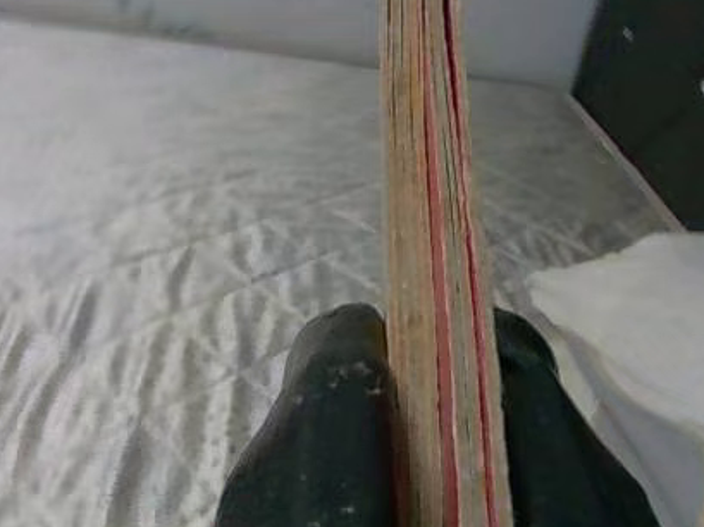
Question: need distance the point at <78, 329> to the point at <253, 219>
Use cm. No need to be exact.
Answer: About 25 cm.

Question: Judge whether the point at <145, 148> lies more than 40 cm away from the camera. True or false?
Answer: True.

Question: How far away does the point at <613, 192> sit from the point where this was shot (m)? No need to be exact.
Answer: About 0.97 m.

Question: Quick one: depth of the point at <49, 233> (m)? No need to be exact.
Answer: About 0.71 m.

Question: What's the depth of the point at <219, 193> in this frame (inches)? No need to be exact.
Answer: About 32 in.

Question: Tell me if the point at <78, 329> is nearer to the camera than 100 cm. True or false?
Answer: True.

